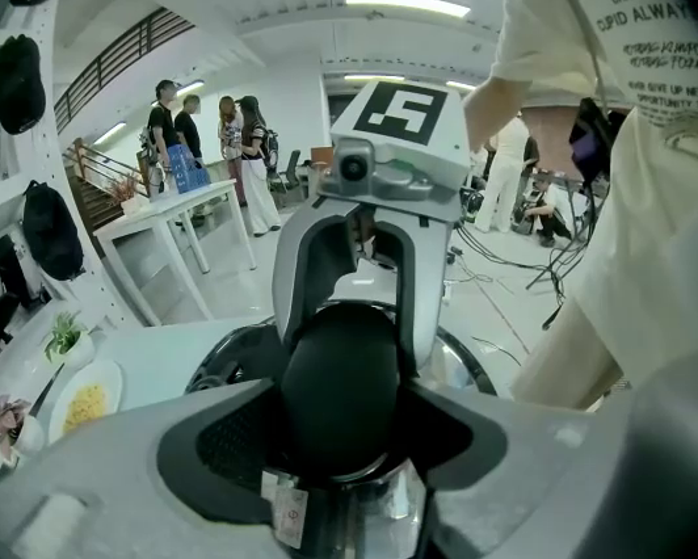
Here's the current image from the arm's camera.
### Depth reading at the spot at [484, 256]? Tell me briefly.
That's 6 feet.

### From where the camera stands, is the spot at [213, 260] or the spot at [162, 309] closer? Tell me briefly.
The spot at [162, 309] is nearer the lens.

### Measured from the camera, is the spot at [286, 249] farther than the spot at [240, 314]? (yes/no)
No.

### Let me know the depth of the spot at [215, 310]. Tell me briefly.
Roughly 4 feet.

